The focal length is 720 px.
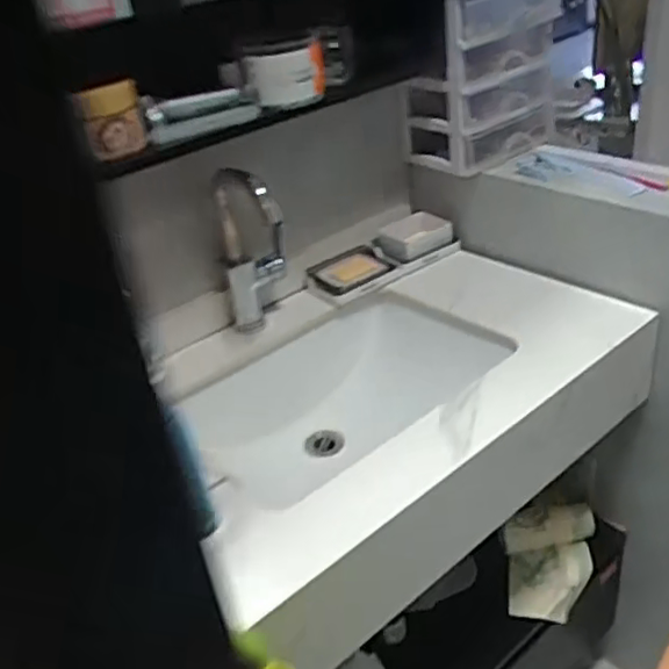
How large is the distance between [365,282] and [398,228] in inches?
6.96

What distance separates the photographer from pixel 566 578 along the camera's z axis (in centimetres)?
120.6

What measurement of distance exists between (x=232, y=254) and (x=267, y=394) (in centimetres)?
23.5

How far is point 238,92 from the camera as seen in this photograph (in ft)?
2.95

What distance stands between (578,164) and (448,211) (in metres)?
0.38

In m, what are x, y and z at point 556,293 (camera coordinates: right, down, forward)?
(0.347, -0.064, 1.119)

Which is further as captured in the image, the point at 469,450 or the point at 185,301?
the point at 185,301

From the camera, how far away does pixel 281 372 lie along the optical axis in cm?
115.6

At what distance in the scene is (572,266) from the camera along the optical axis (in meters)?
1.11

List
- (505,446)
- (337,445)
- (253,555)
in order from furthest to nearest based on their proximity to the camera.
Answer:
(337,445), (505,446), (253,555)

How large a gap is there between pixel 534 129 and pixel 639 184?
289 mm

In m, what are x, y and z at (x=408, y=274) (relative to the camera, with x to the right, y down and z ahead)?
(0.124, -0.100, 1.204)

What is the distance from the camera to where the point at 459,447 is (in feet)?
2.73

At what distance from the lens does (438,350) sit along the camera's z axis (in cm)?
118.5

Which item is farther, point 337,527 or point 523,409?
point 523,409

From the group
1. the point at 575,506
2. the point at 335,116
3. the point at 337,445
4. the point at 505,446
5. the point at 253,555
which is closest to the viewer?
the point at 253,555

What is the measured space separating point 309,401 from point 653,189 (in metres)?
0.62

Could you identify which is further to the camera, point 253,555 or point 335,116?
point 335,116

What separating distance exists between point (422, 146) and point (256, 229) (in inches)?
14.33

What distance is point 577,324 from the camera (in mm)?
1015

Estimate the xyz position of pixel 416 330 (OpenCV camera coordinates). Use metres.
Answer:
(0.133, -0.007, 1.169)

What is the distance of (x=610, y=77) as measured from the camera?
2.64 meters

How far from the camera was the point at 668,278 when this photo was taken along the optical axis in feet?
3.51
